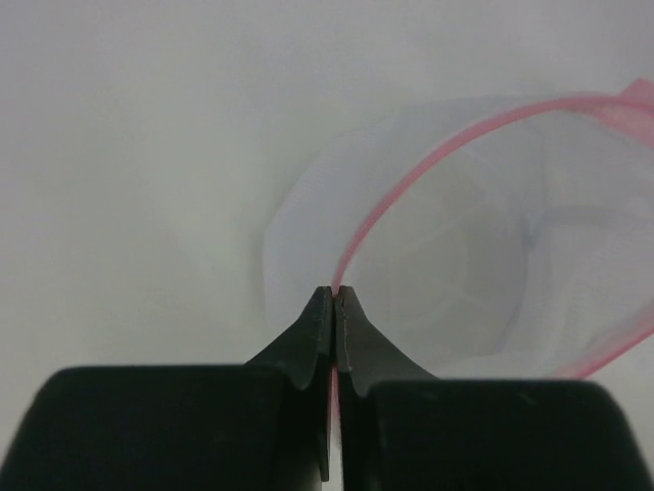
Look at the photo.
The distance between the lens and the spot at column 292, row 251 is 25.1 centimetres.
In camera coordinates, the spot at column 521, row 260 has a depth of 25.2 centimetres.
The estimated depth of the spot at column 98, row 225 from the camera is 25.8 centimetres.
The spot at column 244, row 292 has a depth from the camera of 25.2 centimetres.
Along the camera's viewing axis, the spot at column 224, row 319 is 24.9 centimetres out.
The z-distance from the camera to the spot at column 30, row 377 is 24.2 centimetres.
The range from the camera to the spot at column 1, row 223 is 25.7 centimetres.
